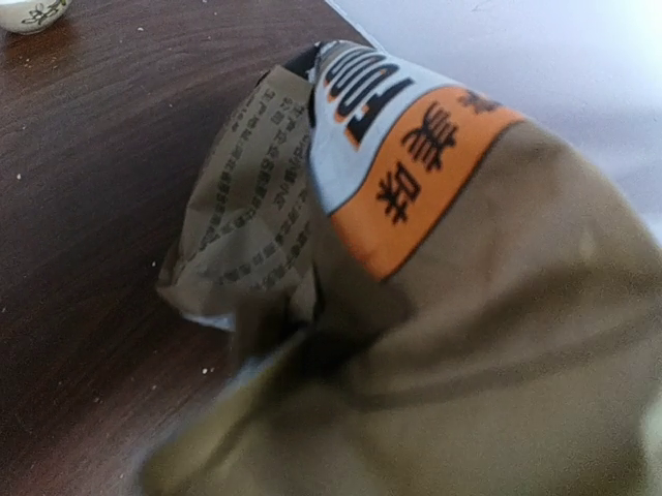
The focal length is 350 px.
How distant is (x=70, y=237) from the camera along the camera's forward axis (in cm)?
21.4

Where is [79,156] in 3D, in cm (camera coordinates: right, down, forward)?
(-22.5, -8.8, 23.4)

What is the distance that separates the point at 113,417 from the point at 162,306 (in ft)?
0.30

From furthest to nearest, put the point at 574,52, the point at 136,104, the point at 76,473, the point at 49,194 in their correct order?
the point at 574,52 → the point at 136,104 → the point at 49,194 → the point at 76,473

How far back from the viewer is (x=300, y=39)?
41.3 centimetres

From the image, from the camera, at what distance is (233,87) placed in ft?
1.09

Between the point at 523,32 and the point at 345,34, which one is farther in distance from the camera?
the point at 345,34

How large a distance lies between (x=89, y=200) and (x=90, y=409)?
0.530 ft

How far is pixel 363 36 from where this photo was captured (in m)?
0.49

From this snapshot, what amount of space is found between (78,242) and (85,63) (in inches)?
8.09

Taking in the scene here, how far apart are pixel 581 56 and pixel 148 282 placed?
0.58 m

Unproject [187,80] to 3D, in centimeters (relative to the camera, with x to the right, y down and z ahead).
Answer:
(-16.1, -18.7, 31.0)

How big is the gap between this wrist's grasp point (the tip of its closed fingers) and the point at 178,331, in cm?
18.8

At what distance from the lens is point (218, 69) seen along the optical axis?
332mm

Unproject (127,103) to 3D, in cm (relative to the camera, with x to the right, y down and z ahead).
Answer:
(-20.5, -14.9, 27.0)

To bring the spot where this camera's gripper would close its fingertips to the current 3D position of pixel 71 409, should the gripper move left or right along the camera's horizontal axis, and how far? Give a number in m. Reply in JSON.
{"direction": "left", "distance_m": 0.189}

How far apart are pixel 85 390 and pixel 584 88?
651 mm

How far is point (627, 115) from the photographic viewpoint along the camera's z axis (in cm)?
34.8

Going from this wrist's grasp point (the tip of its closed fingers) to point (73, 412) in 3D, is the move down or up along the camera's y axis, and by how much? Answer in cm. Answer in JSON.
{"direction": "down", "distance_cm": 5.5}

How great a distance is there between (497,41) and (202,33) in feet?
1.36

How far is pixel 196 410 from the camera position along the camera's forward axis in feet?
0.73

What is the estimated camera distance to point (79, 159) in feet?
0.77

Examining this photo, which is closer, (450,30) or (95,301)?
(95,301)

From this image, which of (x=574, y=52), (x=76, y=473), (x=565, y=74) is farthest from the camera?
(x=565, y=74)

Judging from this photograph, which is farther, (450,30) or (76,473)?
(450,30)

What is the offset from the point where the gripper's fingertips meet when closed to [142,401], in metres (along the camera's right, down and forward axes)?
(-0.142, 0.049, 0.113)

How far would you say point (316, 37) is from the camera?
1.411 feet
